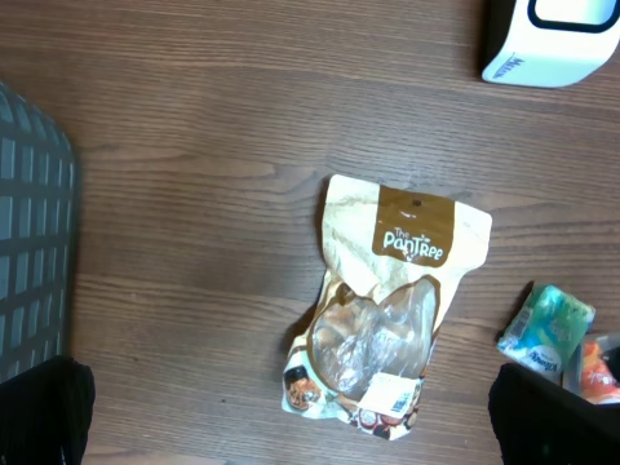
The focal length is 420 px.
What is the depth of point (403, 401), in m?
0.373
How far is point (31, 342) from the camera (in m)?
0.313
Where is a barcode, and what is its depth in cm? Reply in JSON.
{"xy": [401, 404], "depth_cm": 37.3}
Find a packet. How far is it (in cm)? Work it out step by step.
Location: (403, 238)
Endpoints: (357, 427), (414, 194)
Span in pixels = √((414 - 357)² + (427 - 194)²) = 240 px
Real span ≈ 21.2 cm
Distance from the camera = focal length · real span / span in pixels = 420 · 21.2 / 240 = 37.1 cm
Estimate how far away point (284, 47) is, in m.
0.390
